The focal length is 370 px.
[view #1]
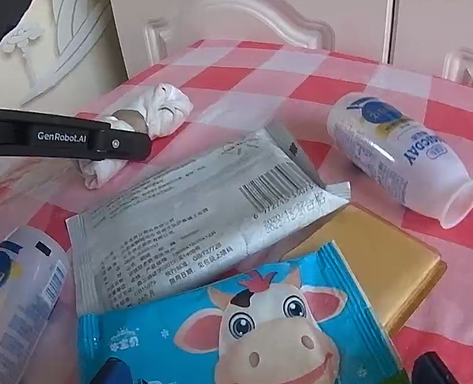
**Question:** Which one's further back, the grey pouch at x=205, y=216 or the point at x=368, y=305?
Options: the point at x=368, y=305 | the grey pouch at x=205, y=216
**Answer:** the grey pouch at x=205, y=216

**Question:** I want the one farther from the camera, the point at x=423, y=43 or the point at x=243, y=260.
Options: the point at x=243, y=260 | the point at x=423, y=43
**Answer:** the point at x=423, y=43

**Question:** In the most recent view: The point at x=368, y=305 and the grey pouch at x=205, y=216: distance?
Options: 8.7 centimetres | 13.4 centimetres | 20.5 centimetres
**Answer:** 8.7 centimetres

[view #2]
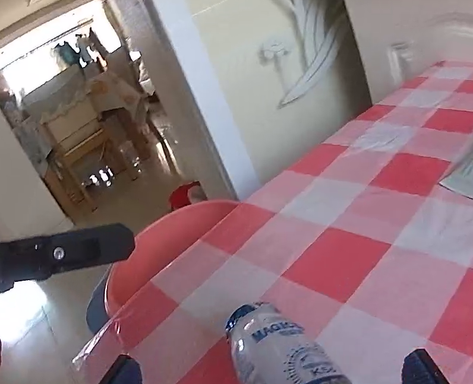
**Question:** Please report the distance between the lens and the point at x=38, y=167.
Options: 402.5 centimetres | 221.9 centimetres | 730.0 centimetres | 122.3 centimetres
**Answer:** 221.9 centimetres

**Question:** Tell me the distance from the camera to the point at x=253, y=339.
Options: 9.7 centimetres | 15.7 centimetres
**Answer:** 15.7 centimetres

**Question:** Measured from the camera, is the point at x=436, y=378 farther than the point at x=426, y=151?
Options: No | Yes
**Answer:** No

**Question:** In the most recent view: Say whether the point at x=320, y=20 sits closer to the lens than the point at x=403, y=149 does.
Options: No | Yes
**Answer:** No

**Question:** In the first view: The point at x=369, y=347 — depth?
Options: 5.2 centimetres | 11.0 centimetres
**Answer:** 11.0 centimetres

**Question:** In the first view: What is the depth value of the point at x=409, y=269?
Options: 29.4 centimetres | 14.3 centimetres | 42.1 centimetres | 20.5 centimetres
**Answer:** 14.3 centimetres

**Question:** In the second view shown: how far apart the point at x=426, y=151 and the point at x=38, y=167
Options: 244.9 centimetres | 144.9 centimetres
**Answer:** 244.9 centimetres

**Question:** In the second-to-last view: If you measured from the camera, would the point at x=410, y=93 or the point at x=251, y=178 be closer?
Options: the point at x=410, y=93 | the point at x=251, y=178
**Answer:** the point at x=251, y=178

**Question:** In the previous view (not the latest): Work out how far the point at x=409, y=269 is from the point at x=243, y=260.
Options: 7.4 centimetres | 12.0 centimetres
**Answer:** 7.4 centimetres

